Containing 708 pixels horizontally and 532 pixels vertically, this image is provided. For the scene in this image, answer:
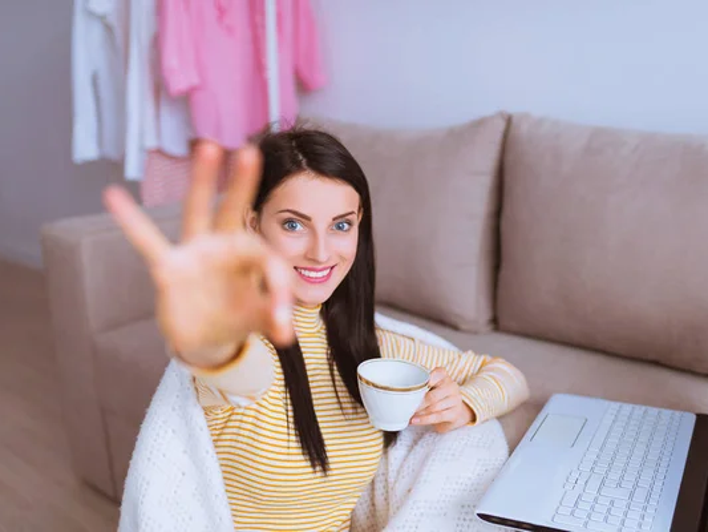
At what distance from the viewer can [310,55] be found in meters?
2.10

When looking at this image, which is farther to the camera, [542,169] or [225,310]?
[542,169]

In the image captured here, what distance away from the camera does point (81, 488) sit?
1.75 metres

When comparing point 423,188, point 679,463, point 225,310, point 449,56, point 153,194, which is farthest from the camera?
point 153,194

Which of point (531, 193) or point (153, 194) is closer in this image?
point (531, 193)

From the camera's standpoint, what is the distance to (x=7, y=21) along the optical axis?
3.27 metres

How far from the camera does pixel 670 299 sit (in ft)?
4.08

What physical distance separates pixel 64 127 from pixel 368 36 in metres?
1.76

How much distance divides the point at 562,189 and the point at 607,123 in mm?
335

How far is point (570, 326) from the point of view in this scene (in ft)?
4.54

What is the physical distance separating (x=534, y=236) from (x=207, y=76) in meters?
1.08

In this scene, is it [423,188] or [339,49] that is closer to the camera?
[423,188]

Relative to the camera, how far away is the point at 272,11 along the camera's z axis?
1955 mm

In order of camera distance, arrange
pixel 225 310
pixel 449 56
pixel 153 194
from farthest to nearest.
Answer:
pixel 153 194 > pixel 449 56 > pixel 225 310

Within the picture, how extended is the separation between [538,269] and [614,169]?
0.23 m

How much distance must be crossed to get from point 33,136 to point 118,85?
1244mm

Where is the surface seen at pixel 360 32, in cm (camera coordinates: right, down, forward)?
(2, -64, 203)

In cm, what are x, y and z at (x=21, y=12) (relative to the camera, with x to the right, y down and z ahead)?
(-142, -108, 318)

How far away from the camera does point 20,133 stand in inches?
136

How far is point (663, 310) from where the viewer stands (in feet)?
4.12

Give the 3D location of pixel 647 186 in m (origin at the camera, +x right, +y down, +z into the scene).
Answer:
(0.51, -0.14, 1.27)

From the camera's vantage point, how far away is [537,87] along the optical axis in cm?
169

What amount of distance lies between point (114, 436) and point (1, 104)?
2477mm
